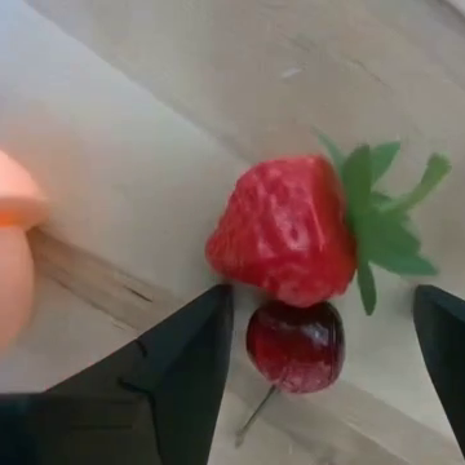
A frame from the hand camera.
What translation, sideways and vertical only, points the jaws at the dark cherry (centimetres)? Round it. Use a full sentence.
For a straight-on approach to the dark cherry, shift the end effector 1 cm to the left and 0 cm down.
